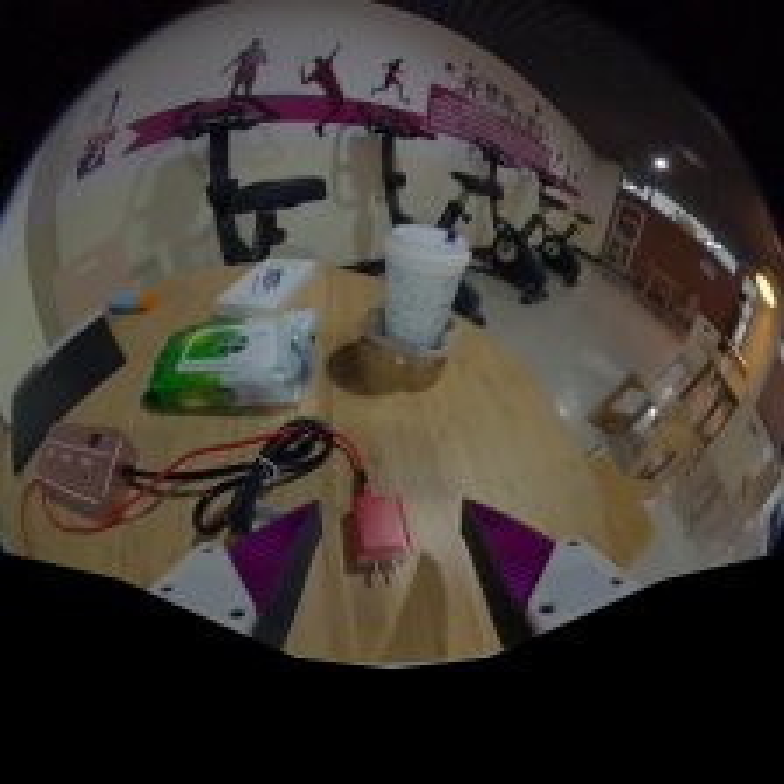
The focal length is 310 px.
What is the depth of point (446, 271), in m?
0.274
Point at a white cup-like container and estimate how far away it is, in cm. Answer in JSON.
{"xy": [425, 264], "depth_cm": 26.6}
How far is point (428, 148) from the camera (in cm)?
196.0
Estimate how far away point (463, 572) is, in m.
0.199
